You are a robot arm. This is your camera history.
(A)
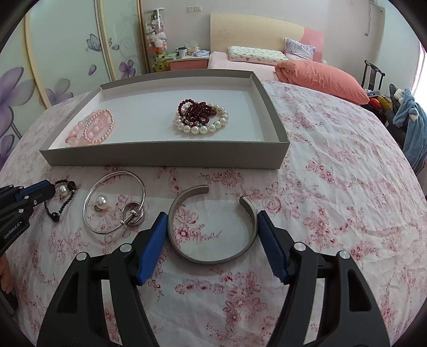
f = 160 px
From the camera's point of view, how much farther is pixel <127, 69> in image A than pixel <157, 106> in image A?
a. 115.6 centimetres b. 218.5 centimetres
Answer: a
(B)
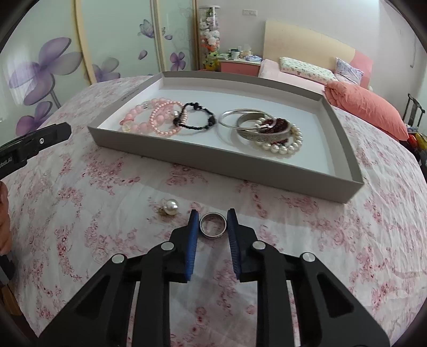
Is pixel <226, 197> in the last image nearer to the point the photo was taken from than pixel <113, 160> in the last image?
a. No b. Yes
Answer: b
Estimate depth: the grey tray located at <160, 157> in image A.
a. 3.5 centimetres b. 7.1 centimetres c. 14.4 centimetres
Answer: c
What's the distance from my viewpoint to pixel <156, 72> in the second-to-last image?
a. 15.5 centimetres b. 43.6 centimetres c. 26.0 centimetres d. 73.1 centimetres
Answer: c
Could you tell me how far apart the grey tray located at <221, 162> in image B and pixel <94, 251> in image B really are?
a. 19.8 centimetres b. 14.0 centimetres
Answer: b
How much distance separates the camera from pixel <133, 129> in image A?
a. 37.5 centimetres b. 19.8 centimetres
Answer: b
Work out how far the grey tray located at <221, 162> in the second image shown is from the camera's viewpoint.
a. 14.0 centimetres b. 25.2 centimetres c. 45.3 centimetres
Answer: a
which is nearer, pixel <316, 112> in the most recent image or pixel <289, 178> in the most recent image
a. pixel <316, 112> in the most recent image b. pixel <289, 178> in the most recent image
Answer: b
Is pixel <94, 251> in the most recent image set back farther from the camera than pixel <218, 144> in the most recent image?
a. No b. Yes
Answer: a
